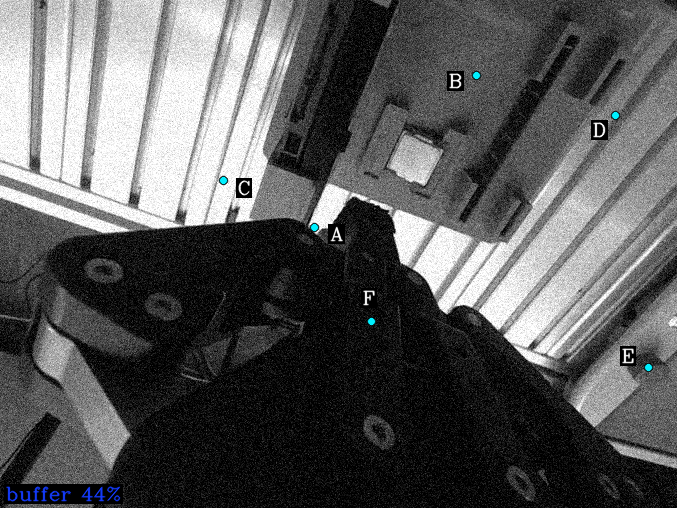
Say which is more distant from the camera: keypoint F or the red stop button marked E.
The red stop button marked E.
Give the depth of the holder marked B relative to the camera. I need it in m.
0.282 meters.
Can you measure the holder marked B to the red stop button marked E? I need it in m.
0.289 meters.
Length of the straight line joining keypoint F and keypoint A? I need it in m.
0.272 meters.
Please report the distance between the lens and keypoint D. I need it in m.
0.302 meters.
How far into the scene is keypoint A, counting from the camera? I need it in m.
0.359 meters.
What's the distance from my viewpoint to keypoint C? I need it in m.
0.339 meters.
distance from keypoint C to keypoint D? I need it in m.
0.300 meters.
